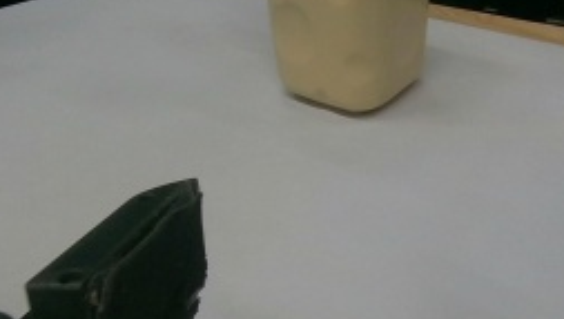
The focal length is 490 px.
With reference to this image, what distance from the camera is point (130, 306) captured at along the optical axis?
7.1cm

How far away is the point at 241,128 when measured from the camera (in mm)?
314

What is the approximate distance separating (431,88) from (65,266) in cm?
30.2

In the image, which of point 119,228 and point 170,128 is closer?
point 119,228

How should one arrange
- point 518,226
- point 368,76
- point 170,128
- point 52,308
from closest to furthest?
1. point 52,308
2. point 518,226
3. point 368,76
4. point 170,128

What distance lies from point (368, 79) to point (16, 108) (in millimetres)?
249

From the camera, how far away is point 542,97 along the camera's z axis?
30.4 centimetres

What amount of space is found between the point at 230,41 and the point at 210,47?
0.066ft

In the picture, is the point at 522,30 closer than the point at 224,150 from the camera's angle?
No

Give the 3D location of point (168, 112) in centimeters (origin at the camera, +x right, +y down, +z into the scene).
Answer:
(-7.4, -3.1, 34.1)

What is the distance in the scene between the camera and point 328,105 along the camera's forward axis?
0.325m

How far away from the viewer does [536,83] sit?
32.0 centimetres

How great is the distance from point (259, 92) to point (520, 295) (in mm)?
228

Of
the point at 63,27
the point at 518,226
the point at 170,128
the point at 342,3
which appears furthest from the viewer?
the point at 63,27

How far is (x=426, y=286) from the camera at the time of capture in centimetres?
19.1

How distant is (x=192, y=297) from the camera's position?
0.089m

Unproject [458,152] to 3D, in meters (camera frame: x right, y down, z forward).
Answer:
(0.100, -0.004, 0.264)

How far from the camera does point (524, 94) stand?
0.310 meters

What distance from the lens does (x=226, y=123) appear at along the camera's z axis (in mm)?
321

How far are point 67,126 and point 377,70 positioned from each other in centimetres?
20.4

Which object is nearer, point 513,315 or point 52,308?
point 52,308

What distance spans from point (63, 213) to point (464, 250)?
7.86 inches

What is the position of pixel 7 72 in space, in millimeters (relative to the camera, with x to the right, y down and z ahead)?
(-216, -69, 427)
